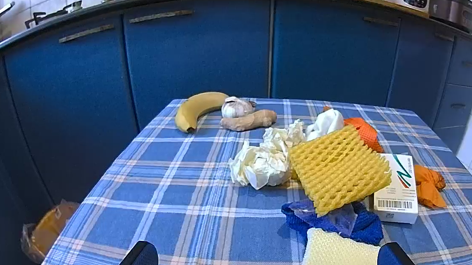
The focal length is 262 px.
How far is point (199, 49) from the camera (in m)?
0.590
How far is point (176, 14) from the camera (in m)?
0.511
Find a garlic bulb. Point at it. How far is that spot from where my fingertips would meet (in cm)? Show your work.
Where the fingertips would meet: at (269, 235), depth ≈ 13.1 cm
Garlic bulb: at (236, 107), depth ≈ 42.4 cm
Ahead = object depth − fingertip depth = 42.4 − 13.1 = 29.3 cm
Right of the fingertips ≈ -5.6 cm
Down from the fingertips ≈ -13.5 cm
Distance = √(ahead² + right² + down²) = √(29.3² + (-5.6)² + (-13.5)²) = 32.7 cm
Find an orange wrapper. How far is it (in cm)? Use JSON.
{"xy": [428, 186], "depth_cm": 27.9}
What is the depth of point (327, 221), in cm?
21.6
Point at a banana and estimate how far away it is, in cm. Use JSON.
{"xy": [198, 107], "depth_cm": 44.0}
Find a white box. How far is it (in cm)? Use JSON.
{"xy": [397, 188], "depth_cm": 26.1}
